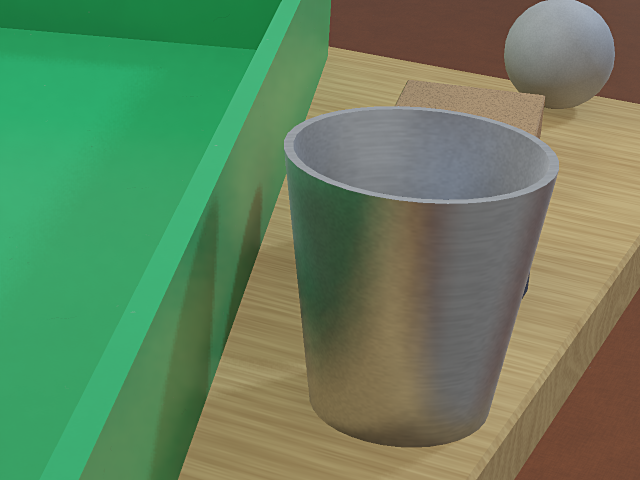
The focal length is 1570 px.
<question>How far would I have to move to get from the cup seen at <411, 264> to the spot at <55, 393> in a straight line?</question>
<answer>About 13.0 cm, straight-line.</answer>
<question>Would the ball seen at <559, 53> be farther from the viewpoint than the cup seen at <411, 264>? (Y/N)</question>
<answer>Y.</answer>
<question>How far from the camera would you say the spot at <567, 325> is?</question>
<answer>Depth: 58.7 cm.</answer>
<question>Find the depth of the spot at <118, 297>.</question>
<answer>Somewhere near 58.0 cm.</answer>
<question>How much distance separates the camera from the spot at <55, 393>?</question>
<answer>About 51.2 cm.</answer>
